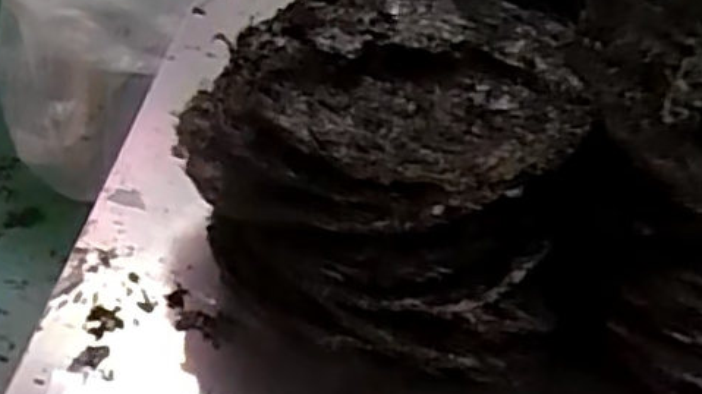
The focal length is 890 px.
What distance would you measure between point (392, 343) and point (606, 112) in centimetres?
17.3

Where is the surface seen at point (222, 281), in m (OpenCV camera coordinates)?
(-0.083, 0.054, 0.565)

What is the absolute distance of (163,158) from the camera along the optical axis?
2.104ft

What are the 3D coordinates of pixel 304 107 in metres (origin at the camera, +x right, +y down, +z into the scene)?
(-0.025, -0.047, 0.460)

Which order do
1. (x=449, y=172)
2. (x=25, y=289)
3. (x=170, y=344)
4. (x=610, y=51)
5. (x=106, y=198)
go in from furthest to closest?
(x=25, y=289) > (x=106, y=198) > (x=170, y=344) > (x=610, y=51) > (x=449, y=172)

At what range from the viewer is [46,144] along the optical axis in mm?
1465

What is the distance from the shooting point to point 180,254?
0.581m

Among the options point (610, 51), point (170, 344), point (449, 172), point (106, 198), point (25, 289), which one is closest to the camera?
point (449, 172)

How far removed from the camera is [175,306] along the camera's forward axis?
55.0 centimetres

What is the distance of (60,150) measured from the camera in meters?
1.462

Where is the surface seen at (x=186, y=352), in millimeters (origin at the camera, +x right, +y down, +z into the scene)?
(-99, 92, 532)

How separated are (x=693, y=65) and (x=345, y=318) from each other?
0.758 ft

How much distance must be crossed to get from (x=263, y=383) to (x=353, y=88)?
0.583 feet

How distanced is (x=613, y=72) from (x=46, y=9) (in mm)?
1052

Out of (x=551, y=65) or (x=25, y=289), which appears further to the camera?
(x=25, y=289)

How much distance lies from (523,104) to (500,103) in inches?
0.53

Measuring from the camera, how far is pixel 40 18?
1300 millimetres

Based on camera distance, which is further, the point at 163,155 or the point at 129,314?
the point at 163,155

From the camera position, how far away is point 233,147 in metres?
0.472

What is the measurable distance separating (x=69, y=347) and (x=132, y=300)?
4.9 centimetres

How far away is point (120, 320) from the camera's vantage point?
54.0cm

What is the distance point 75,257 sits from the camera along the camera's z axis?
0.571 m

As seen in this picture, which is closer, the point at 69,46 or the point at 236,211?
the point at 236,211
